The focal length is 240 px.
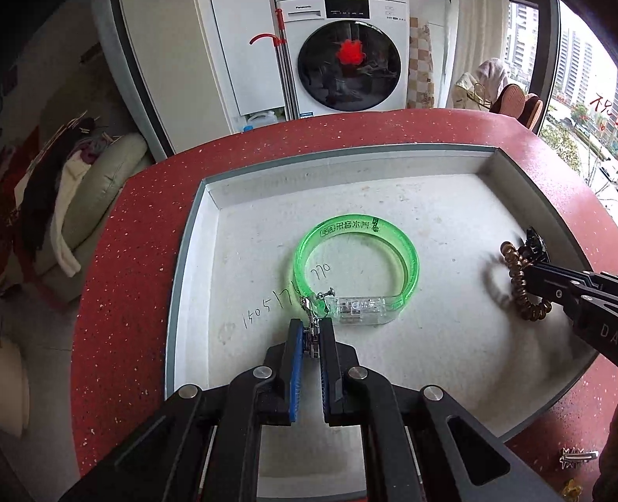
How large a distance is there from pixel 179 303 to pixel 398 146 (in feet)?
0.651

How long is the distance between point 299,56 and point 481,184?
1.033 meters

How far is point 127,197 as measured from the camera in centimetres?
26.7

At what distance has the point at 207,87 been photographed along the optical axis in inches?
25.61

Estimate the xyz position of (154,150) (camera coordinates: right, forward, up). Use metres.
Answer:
(-0.645, 0.800, 0.429)

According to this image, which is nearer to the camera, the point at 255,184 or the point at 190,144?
the point at 255,184

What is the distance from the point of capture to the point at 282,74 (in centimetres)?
73.5

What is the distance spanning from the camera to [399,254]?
14.6cm

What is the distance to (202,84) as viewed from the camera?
2.087ft

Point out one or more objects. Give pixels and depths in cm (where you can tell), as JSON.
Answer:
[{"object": "washing machine", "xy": [345, 55]}, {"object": "green bangle", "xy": [404, 251]}, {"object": "small silver earring", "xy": [314, 309], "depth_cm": 12.6}, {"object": "shallow white tray", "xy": [208, 215], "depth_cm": 18.0}, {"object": "brown coil hair tie", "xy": [519, 290]}, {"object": "sofa", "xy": [102, 180]}]

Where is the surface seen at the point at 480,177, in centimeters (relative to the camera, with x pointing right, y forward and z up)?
(18.0, 19.9, 8.0)

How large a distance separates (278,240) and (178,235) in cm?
10.1

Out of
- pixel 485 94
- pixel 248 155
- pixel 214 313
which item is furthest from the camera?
pixel 485 94

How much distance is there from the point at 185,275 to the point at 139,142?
3.110ft

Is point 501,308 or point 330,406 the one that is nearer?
point 330,406

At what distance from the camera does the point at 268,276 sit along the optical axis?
0.155 metres

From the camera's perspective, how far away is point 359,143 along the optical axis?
254 mm

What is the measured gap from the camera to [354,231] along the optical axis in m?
0.165
